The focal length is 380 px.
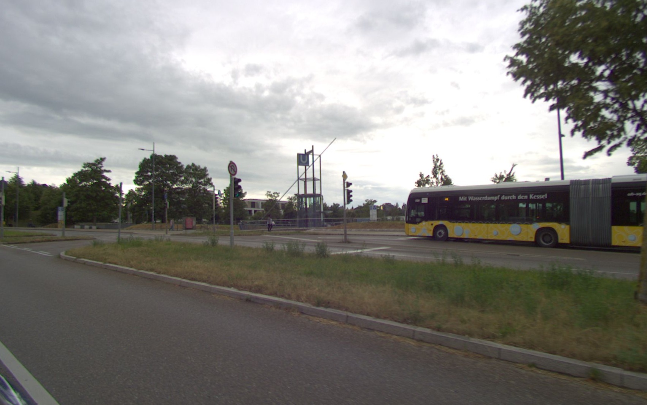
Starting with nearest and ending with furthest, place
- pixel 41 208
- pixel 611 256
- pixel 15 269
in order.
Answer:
pixel 15 269, pixel 611 256, pixel 41 208

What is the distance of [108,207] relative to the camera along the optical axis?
59781mm

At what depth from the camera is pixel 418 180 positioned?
40135 millimetres

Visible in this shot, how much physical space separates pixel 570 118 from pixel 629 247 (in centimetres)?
1459

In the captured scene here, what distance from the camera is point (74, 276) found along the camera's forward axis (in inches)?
389

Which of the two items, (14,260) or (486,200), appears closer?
(14,260)

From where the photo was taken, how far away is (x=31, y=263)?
13279mm

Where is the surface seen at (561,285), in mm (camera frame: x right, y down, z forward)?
(4162, 1411, 6709)

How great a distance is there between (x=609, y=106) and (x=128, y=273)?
10457 millimetres

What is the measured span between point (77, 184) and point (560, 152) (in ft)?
219

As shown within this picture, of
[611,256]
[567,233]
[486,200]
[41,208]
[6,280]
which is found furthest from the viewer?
[41,208]

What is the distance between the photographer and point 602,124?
20.8ft

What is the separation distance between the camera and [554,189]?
19002 millimetres

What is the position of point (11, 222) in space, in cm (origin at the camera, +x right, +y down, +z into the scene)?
(-6089, 373, 7298)

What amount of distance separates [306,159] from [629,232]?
41519 mm

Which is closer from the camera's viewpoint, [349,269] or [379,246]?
[349,269]

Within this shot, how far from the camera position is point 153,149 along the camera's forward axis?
45241mm

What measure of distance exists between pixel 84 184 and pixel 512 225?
202 ft

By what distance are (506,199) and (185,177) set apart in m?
63.9

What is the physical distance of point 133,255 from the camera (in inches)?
540

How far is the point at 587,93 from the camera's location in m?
5.16

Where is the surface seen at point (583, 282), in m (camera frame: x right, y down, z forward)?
(4.48, 1.33, 6.60)

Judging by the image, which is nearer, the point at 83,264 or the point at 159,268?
the point at 159,268
